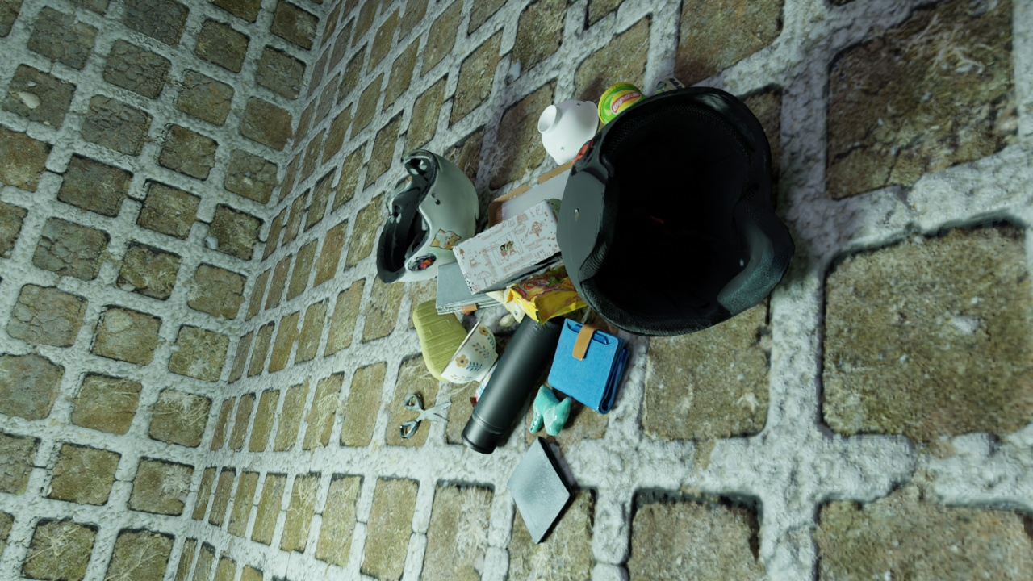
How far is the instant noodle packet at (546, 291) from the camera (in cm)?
106.6
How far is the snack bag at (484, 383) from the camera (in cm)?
121.9
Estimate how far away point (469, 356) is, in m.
1.206
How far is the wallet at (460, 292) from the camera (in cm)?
132.9
